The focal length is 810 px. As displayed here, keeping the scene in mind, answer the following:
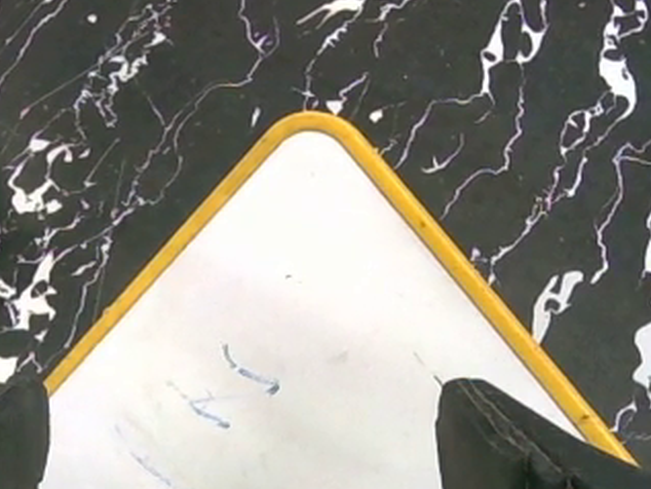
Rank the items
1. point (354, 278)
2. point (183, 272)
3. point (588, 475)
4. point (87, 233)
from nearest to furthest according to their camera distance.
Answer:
point (588, 475), point (354, 278), point (183, 272), point (87, 233)

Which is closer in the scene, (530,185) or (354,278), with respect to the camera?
(354,278)

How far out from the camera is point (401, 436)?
24.3cm

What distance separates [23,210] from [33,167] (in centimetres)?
2.3

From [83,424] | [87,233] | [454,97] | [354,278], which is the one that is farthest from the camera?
[454,97]

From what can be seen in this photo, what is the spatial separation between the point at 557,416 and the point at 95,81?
289mm

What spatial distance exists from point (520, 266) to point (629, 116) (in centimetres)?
9.6

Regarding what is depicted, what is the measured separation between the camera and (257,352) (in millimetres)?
263

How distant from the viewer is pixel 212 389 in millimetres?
272

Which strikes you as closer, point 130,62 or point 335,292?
point 335,292

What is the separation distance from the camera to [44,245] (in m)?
0.381

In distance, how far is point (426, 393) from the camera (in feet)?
0.785

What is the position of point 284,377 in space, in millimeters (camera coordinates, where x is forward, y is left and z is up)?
(259, 13, -43)

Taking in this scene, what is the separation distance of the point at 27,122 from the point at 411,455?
0.267 metres

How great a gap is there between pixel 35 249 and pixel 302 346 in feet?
0.599

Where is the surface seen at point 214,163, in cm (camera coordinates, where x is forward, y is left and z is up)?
(39.5, 5.4, 3.9)

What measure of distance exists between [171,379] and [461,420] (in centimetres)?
16.8

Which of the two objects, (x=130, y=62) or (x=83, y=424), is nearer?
(x=83, y=424)

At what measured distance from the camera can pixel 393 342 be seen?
0.243 meters

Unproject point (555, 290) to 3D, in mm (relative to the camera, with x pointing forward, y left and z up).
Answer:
(379, -106, -22)

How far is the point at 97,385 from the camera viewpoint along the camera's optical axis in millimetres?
293

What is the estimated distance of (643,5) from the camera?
0.427m

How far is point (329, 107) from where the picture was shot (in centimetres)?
40.6
